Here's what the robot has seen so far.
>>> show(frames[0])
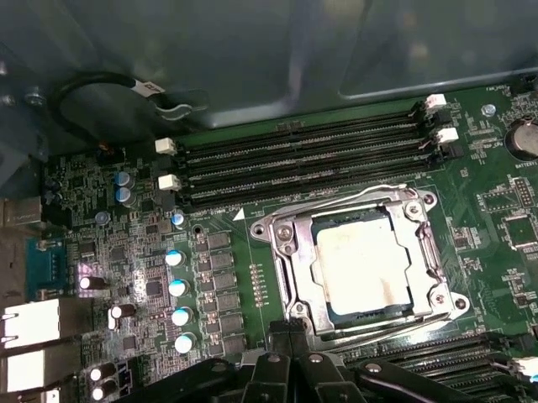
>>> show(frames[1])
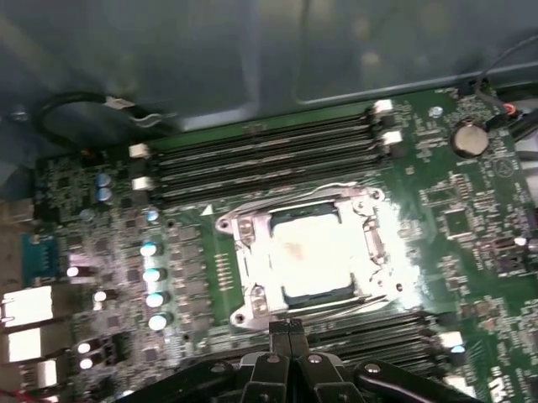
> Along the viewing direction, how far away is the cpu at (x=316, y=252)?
Estimated at 191 mm.
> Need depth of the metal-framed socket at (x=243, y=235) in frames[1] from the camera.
Roughly 196 mm.
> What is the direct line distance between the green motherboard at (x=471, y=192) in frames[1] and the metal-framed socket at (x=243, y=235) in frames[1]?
Best guess: 143 mm.
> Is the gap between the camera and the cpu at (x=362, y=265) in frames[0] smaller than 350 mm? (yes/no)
yes
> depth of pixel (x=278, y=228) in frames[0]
I'd estimate 171 mm.
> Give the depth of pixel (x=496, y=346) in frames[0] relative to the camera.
155 mm, roughly.
